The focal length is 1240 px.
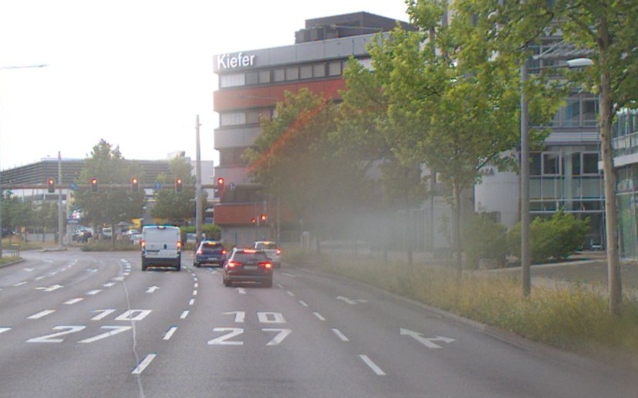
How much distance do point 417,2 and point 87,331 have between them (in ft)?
57.3

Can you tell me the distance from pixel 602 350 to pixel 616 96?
3.98 m

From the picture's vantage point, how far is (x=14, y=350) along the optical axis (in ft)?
63.3

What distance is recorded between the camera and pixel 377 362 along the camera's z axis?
18.0 m

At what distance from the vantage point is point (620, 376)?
53.7ft

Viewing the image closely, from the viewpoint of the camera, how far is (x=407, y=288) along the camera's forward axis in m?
39.1

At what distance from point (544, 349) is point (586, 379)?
4413mm

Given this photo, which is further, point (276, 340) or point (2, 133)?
point (2, 133)

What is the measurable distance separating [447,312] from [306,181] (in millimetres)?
44267

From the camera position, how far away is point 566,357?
760 inches

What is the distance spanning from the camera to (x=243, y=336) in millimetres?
22937

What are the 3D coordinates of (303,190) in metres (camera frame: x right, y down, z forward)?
(-0.90, -0.48, 72.10)

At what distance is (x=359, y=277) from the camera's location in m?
52.6

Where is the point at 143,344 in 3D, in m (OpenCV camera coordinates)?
(-3.00, 2.37, 21.01)

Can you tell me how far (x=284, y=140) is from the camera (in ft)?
243

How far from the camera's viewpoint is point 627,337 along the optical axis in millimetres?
18522

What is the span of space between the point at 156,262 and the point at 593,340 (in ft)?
152

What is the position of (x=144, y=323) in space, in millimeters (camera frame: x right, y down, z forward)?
(-3697, 2506, 25976)

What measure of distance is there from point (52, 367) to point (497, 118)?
23.2 metres
